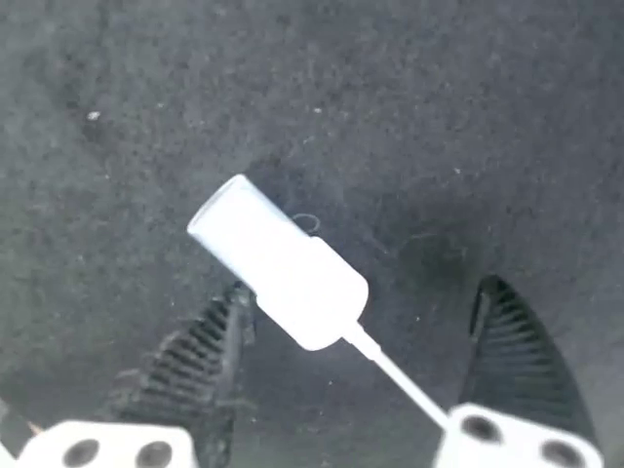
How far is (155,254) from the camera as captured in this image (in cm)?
11.8

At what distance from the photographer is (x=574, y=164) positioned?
11.3 centimetres

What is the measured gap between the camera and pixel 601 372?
0.463ft

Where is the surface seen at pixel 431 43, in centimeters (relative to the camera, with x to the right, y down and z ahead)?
(2.8, -4.1, 9.8)

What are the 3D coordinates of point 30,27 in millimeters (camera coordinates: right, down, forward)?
(-58, -42, 93)

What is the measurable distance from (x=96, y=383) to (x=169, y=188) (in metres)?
0.067

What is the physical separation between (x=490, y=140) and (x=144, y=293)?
9.9 cm

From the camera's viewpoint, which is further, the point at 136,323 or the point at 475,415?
the point at 136,323

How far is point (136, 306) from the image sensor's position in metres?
0.124

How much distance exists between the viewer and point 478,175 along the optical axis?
11.3 cm

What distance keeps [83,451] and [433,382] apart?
102 mm

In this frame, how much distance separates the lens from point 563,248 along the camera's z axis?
123 mm

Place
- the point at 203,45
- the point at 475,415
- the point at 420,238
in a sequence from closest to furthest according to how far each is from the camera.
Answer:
the point at 475,415 < the point at 203,45 < the point at 420,238

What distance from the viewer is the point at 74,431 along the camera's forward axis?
0.076 meters

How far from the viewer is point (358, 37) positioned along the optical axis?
0.321 ft

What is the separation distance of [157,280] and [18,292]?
0.121 ft

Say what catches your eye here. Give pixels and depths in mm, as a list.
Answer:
- black cloth-covered table (468,89): 104 mm

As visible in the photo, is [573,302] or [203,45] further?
[573,302]
